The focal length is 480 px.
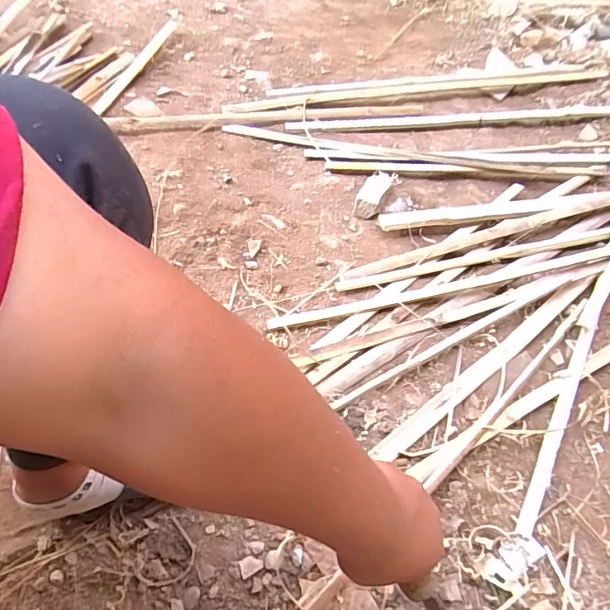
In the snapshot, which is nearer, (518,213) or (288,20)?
(518,213)

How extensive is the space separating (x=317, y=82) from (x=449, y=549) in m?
1.009

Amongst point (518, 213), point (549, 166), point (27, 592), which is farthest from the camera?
point (549, 166)

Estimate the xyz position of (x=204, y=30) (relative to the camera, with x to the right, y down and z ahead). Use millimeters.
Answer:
(-268, -729, 1283)

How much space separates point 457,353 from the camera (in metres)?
0.733

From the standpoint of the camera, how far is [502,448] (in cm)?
66.6

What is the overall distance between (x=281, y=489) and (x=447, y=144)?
38.60 inches

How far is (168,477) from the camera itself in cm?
22.1

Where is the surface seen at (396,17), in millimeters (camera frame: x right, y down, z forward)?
(280, -877, 1475)

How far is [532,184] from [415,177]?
0.235 m

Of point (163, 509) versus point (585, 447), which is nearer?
point (163, 509)

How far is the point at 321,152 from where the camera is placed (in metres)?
0.981

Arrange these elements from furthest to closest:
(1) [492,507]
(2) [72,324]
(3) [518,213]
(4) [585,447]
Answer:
(3) [518,213]
(4) [585,447]
(1) [492,507]
(2) [72,324]

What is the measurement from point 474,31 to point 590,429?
120.9 centimetres

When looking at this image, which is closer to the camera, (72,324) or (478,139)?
(72,324)

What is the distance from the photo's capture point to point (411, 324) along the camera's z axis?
73.6 cm

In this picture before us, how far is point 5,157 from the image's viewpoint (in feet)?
0.511

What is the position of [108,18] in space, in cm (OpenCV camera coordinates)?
(-52.0, -75.7, 127.8)

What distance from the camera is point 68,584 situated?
524 mm

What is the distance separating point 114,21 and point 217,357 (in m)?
1.424

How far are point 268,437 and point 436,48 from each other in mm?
1439

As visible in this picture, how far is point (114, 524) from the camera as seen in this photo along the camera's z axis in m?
0.556

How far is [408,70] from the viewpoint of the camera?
49.15 inches
